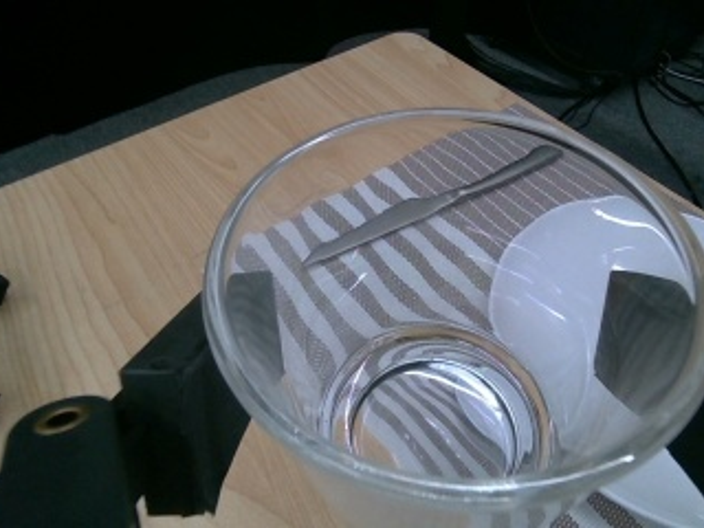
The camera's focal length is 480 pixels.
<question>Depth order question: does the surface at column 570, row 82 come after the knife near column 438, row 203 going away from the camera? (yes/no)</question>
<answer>Yes</answer>
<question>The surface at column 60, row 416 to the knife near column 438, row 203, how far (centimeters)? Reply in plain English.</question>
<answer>A straight line from the surface at column 60, row 416 to the knife near column 438, row 203 would be 9.1 cm long.</answer>
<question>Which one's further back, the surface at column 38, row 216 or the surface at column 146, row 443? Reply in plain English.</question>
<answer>Between the surface at column 38, row 216 and the surface at column 146, row 443, the object deeper in the scene is the surface at column 38, row 216.</answer>
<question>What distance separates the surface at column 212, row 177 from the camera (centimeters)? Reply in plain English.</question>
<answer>The distance from the camera to the surface at column 212, row 177 is 37.6 cm.</answer>
